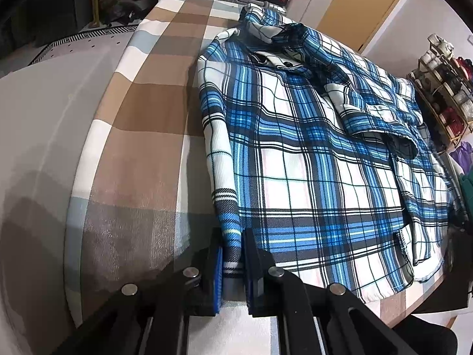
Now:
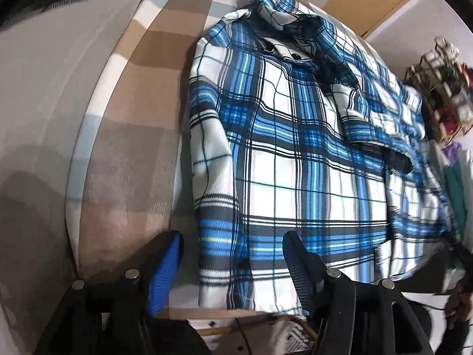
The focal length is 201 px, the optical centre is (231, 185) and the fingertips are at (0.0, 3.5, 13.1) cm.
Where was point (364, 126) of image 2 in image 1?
[362, 117]
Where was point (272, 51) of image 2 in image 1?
[266, 62]
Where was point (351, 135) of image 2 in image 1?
[352, 127]
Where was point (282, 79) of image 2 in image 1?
[278, 86]
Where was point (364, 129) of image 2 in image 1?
[363, 120]
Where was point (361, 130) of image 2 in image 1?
[360, 121]
